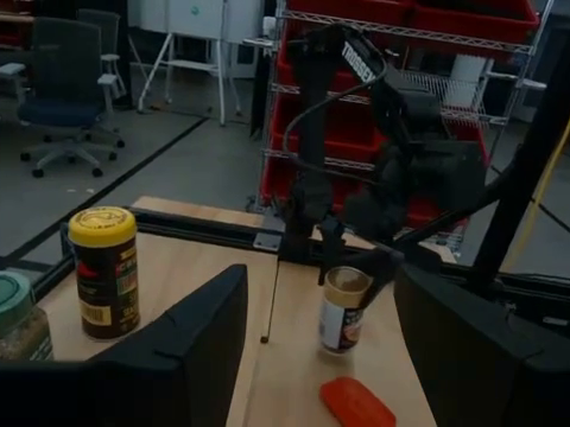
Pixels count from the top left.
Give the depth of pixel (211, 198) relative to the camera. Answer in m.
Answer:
2.95 m
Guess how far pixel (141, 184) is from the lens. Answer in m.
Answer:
3.04 m
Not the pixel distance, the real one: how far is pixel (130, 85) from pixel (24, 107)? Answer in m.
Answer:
2.22 m
